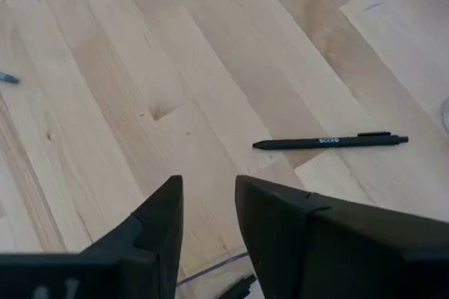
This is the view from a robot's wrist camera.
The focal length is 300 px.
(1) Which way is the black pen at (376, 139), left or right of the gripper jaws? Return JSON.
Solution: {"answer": "right"}
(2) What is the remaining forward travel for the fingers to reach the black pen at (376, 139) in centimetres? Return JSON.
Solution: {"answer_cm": 17.2}
